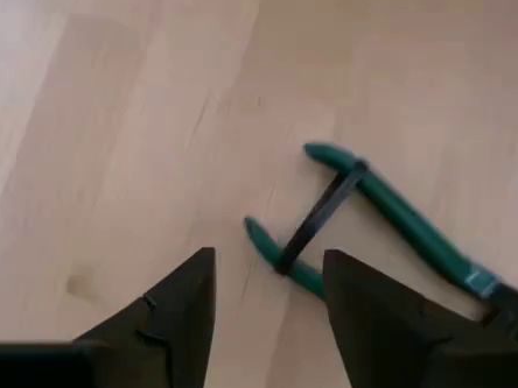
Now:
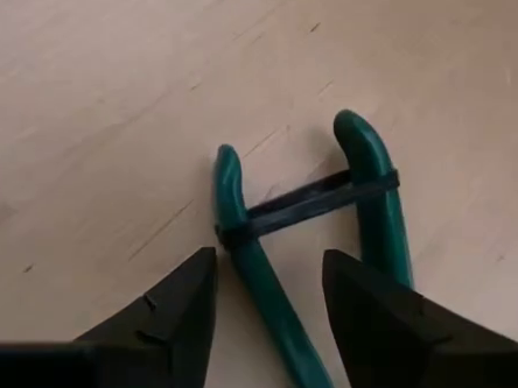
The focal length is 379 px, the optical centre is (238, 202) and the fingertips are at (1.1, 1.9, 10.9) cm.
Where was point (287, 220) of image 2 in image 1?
[307, 233]
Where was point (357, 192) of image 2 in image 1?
[341, 188]
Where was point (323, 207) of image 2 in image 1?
[329, 211]
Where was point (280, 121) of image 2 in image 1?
[273, 173]
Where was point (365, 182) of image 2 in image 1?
[345, 178]
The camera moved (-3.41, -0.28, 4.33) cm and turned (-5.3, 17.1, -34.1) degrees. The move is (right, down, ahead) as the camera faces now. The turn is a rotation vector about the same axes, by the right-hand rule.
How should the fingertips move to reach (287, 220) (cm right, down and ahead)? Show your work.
Same point in image 1: (307, 233)
Lens distortion: small
With the camera's turn undone = (307, 233) rotated by (5.3, -17.1, 34.1) degrees = (181, 200)
Disparity in x = 181 - 287 = -106 px
Pixels from centre = 181 - 238 = -57 px
Depth = (focal length · move right - pixels from centre · move ahead) / disparity = (379 · (-3.41) - (-57) · 4.33) / (-106) = (-1292.39 - (-246.81)) / (-106) = -1045.58 / (-106) = 9.9 cm
Right of the camera = (x - centre x) · depth / focal length = (287 - 238) · 9.9 / 379 = 1.3 cm
Down from the camera = (y - centre y) · depth / focal length = (220 - 202) · 9.9 / 379 = 0.5 cm
From the fingertips = (right, down, depth) - fingertips = (1.3, 0.5, 9.9) - (1.1, 1.9, 10.9) = (0.2, -1.4, -1.0) cm
Between the fingers? maybe
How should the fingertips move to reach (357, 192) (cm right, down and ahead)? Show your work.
Same point in image 1: (341, 188)
Lens distortion: small
With the camera's turn undone = (341, 188) rotated by (5.3, -17.1, 34.1) degrees = (232, 182)
Disparity in x = 232 - 357 = -125 px
Pixels from centre = 232 - 238 = -6 px
Depth = (focal length · move right - pixels from centre · move ahead) / disparity = (379 · (-3.41) - (-6) · 4.33) / (-125) = (-1292.39 - (-25.98)) / (-125) = -1266.41 / (-125) = 10.1 cm
Right of the camera = (x - centre x) · depth / focal length = (357 - 238) · 10.1 / 379 = 3.2 cm
Down from the camera = (y - centre y) · depth / focal length = (192 - 202) · 10.1 / 379 = -0.3 cm
From the fingertips = (right, down, depth) - fingertips = (3.2, -0.3, 10.1) - (1.1, 1.9, 10.9) = (2.1, -2.2, -0.8) cm
Between the fingers? no
